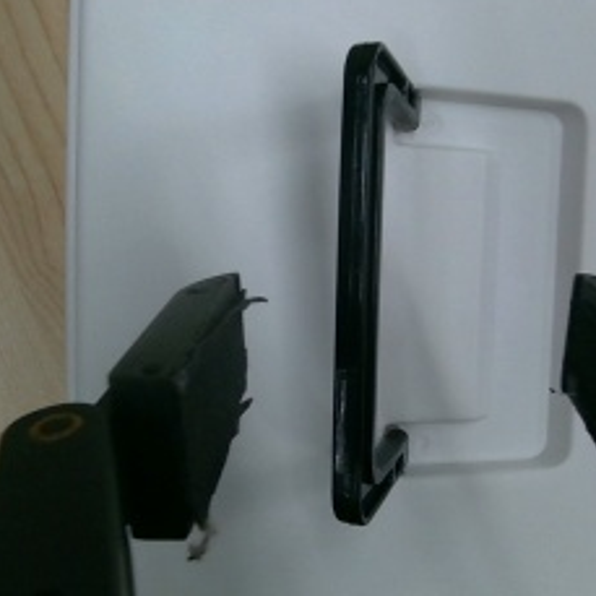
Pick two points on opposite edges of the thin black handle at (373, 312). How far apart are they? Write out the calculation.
Actual size ≈ 10.2 cm
Opposite edges: (366, 522), (383, 48)
Apparent size = sqrt((383 - 366)^2 + (522 - 48)^2) = 474 px
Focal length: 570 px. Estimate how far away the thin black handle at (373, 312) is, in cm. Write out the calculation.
Depth = focal length * actual size / apparent size = 570 * 10.2 / 474 = 12.3 cm
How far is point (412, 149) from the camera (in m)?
0.158
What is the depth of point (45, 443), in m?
0.063
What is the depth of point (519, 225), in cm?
16.9
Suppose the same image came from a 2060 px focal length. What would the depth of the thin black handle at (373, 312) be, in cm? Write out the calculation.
Depth = focal length * actual size / apparent size = 2060 * 10.2 / 474 = 44.3 cm
